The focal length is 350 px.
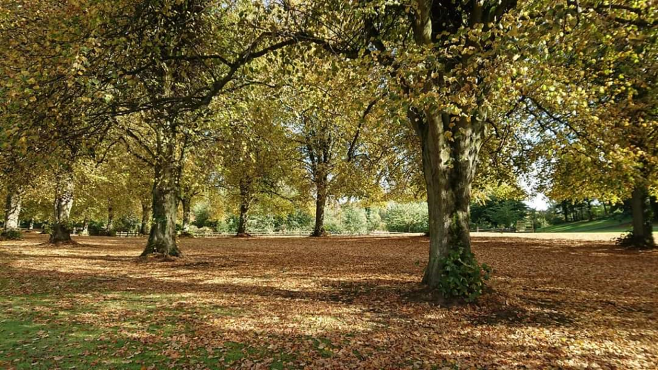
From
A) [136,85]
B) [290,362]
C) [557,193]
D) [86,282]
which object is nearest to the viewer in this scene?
[290,362]

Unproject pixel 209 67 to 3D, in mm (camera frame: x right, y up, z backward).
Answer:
(-3127, 3093, -9070)

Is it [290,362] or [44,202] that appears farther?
[44,202]

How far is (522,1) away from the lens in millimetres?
5695

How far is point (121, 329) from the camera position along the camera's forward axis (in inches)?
236

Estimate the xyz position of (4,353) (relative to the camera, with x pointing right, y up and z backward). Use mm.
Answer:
(-4574, -2380, -4879)

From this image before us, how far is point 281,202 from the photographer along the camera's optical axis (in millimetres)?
32875

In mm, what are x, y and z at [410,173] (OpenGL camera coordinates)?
(4569, 632, -19438)

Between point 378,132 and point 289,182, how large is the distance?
42.2 ft

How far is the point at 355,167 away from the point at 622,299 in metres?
14.4

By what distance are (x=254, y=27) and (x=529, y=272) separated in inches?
436

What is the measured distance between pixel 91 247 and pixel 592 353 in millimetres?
23500

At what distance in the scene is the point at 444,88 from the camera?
5.38m

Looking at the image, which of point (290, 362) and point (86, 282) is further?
point (86, 282)

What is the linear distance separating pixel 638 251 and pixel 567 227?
37753 mm

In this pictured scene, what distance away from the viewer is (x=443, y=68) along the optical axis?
5422 mm

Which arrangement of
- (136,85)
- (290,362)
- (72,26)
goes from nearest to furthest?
(290,362), (72,26), (136,85)

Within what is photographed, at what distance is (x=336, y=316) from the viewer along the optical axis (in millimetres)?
6879

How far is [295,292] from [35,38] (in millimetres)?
9028

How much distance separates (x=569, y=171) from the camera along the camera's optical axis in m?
16.8

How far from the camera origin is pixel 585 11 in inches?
245

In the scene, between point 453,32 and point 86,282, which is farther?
point 86,282

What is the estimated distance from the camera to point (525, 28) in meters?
4.71
